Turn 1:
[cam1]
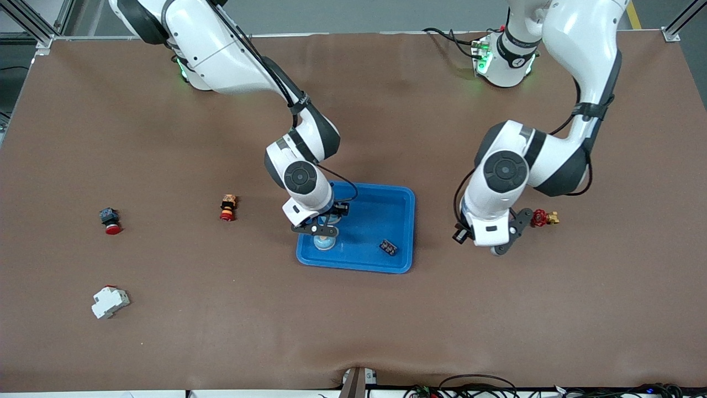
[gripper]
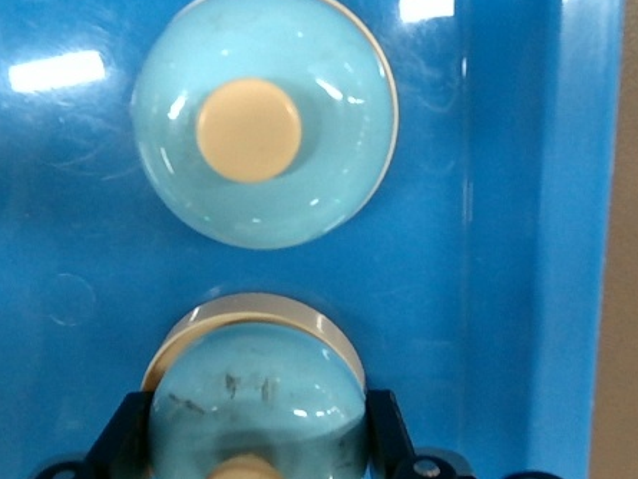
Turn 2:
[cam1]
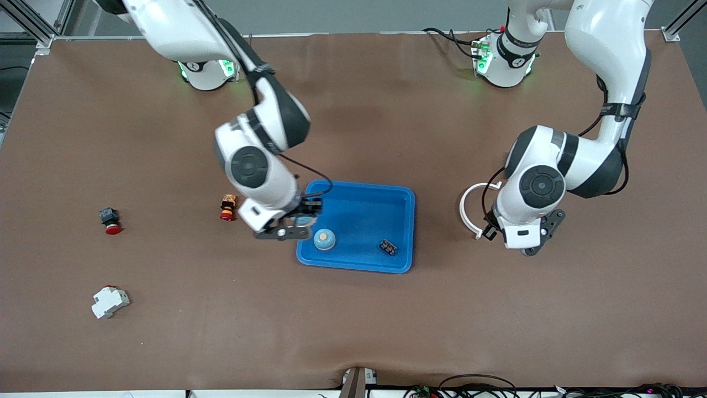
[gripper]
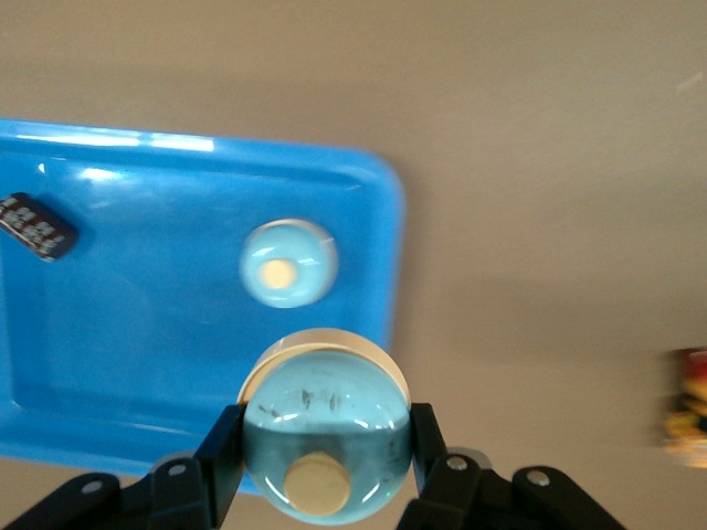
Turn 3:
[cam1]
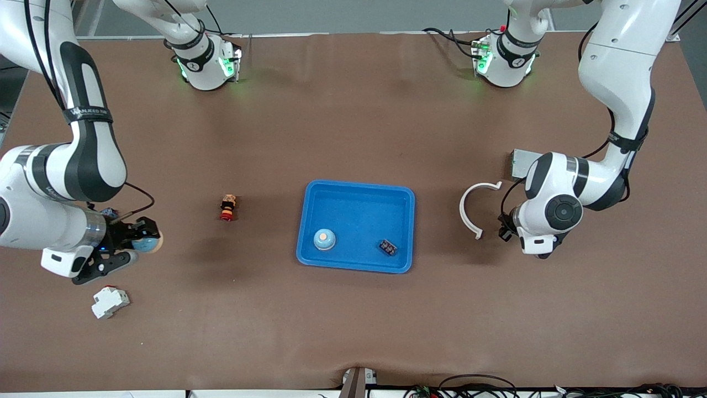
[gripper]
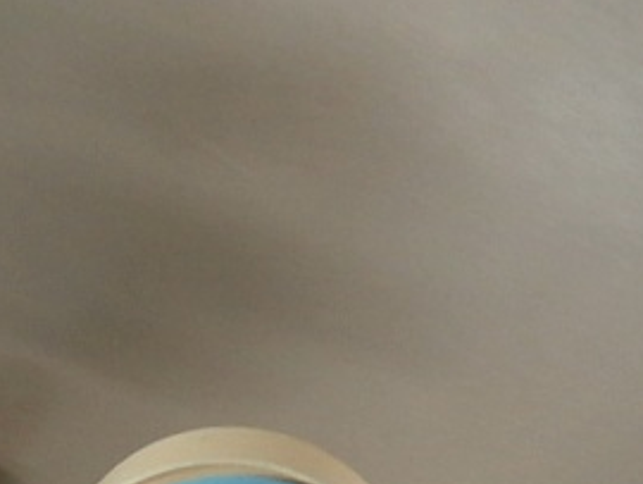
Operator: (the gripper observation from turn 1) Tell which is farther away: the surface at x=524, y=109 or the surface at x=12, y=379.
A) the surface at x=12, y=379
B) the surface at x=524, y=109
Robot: A)
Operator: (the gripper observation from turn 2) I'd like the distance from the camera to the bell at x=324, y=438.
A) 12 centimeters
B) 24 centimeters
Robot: A)
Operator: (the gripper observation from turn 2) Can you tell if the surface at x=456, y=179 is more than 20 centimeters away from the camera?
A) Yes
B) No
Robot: A)
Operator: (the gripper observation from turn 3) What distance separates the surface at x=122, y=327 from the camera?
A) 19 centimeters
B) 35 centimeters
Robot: B)
